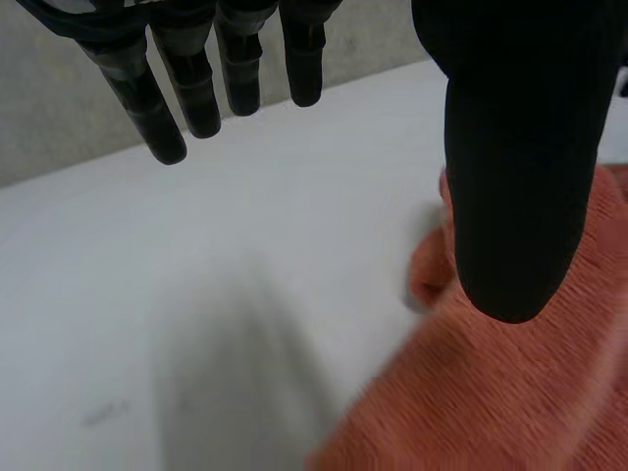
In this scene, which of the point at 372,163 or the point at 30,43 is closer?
the point at 372,163

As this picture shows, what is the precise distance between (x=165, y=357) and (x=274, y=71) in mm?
626

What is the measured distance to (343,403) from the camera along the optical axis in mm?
214

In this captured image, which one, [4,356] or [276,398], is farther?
[4,356]

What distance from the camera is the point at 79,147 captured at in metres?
0.659

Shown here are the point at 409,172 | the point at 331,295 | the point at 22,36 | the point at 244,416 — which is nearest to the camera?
the point at 244,416

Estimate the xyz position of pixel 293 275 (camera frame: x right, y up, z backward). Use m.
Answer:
(-0.017, -0.029, -0.308)

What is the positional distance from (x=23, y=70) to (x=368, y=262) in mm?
624

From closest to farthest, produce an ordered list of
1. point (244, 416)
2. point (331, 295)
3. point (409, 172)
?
point (244, 416)
point (331, 295)
point (409, 172)

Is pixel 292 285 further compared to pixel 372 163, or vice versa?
pixel 372 163

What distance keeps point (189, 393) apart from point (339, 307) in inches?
4.35

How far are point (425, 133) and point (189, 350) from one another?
0.392m

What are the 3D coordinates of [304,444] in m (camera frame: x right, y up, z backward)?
(-0.005, -0.107, -0.198)

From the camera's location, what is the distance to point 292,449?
0.197 meters

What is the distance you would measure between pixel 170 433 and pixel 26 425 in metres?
0.099

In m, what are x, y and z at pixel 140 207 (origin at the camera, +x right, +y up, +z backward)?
(-0.212, 0.038, -0.467)

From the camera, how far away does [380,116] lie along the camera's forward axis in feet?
1.934

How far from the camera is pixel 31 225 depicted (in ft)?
1.588

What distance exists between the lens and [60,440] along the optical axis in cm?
22.3

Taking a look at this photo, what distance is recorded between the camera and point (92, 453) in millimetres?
213

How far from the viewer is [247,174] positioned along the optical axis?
0.495 m

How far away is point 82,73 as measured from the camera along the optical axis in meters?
0.614

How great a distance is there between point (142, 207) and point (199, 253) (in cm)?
15.7
